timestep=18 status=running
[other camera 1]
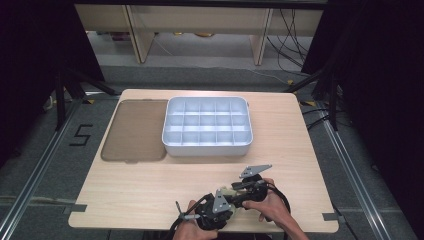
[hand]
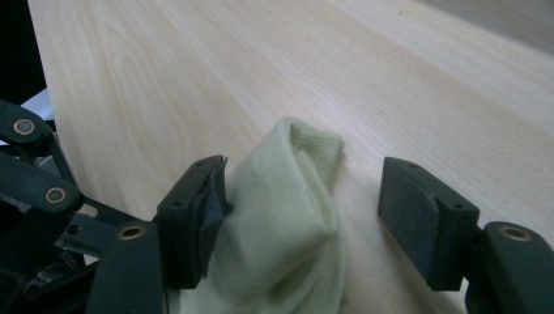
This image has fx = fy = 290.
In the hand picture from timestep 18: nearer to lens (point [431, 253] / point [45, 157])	point [431, 253]
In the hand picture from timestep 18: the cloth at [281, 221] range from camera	80 millimetres
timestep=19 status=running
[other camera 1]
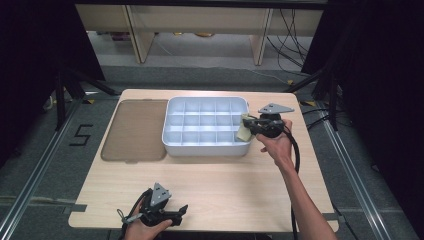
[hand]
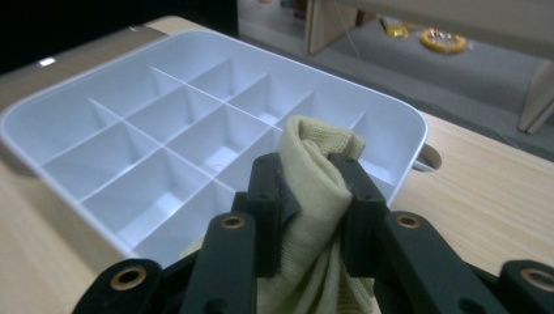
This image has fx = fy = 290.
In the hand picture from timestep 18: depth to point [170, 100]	177 millimetres
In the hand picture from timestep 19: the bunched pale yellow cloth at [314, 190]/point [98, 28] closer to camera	the bunched pale yellow cloth at [314, 190]
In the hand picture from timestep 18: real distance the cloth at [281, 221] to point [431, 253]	38 millimetres
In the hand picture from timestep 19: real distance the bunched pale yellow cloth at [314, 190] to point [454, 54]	2390 millimetres
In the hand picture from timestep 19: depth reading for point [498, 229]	261 millimetres
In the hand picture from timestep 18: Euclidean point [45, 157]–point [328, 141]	102 millimetres
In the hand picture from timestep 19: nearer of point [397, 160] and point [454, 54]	point [397, 160]
